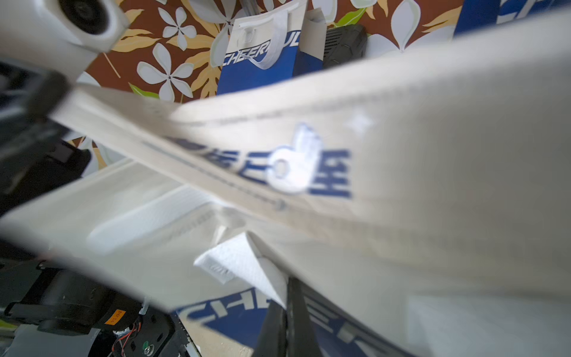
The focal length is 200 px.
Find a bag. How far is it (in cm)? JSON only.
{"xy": [258, 63], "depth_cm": 36.8}
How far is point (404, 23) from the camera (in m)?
0.49
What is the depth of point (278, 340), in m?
0.06
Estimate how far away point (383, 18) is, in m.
0.51
